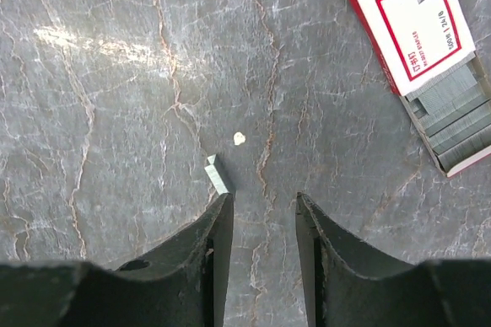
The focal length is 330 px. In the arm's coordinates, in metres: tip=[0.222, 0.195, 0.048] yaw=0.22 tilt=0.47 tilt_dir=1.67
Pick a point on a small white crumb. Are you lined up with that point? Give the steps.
Small white crumb: at (239, 137)
Going straight down, the gripper lands at: (259, 166)
Error right in the image ≈ -0.010 m
Error up in the image ≈ 0.018 m
Image right, in the arm's axes = (cos(yaw), sin(yaw)) = (cos(0.22), sin(0.22)) = (0.976, 0.218)
Image up, in the arm's axes = (-sin(yaw), cos(yaw)) = (-0.218, 0.976)
Move = error right × image right + error up × image up = -0.010 × (0.976, 0.218) + 0.018 × (-0.218, 0.976) = (-0.014, 0.015) m
Target = tip + move = (0.222, 0.195) + (-0.014, 0.015) = (0.208, 0.210) m
Distance to move = √((-0.014)² + 0.015²) = 0.021 m
Lined up (within 0.02 m)? 0.021 ≥ 0.02, so no
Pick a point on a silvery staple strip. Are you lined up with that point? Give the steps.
Silvery staple strip: at (490, 135)
Going straight down, the gripper lands at: (259, 166)
Error right in the image ≈ 0.123 m
Error up in the image ≈ 0.020 m
Image right, in the arm's axes = (cos(yaw), sin(yaw)) = (cos(0.22), sin(0.22)) = (0.976, 0.218)
Image up, in the arm's axes = (-sin(yaw), cos(yaw)) = (-0.218, 0.976)
Move = error right × image right + error up × image up = 0.123 × (0.976, 0.218) + 0.020 × (-0.218, 0.976) = (0.116, 0.046) m
Target = tip + move = (0.222, 0.195) + (0.116, 0.046) = (0.338, 0.241) m
Distance to move = √(0.116² + 0.046²) = 0.125 m
Lined up (within 0.02 m)? 0.125 ≥ 0.02, so no
